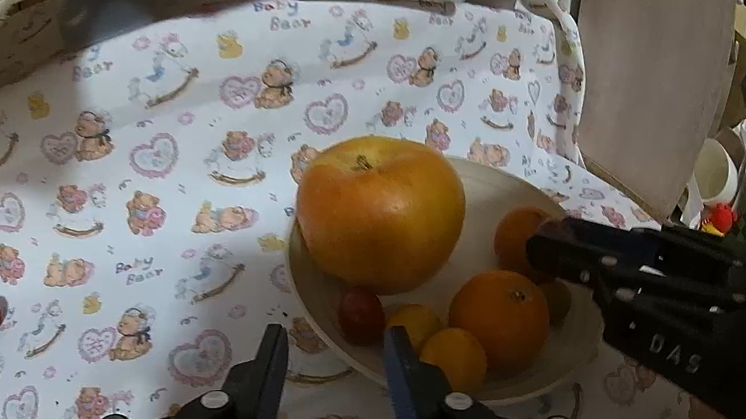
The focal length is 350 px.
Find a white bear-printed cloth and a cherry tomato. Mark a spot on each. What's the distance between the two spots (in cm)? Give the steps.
White bear-printed cloth: pixel (117, 192), depth ≈ 21.8 cm
Cherry tomato: pixel (361, 315), depth ≈ 15.6 cm
Gap across the image ≈ 18.3 cm
Depth gap = 21.8 - 15.6 = 6.2 cm
Distance = √(gap across the image² + depth gap²) = √(18.3² + 6.2²) = 19.3 cm
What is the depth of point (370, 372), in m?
0.136
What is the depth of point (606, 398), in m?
0.136
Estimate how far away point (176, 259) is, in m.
0.221
